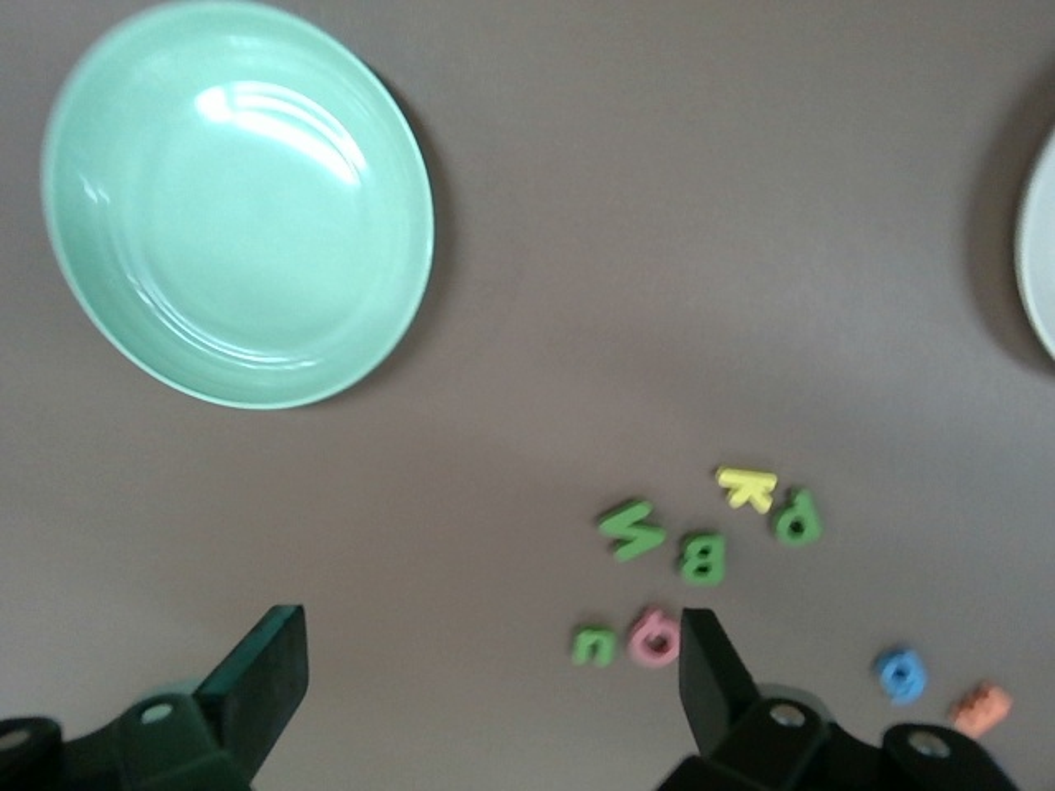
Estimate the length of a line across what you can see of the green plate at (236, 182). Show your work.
Actual size: about 19.7 cm
Opposite edges: (106, 335), (369, 72)
Size in the image = sqrt((369 - 106)^2 + (335 - 72)^2) = 372 px
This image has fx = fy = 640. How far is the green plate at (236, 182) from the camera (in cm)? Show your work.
Depth = focal length * actual size / size in the image = 640 * 19.7 / 372 = 33.9 cm
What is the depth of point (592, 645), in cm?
41.2
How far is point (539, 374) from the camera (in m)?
0.367
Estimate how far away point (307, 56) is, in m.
0.313
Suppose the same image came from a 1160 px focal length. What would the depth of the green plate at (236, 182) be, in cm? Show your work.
Depth = focal length * actual size / size in the image = 1160 * 19.7 / 372 = 61.4 cm
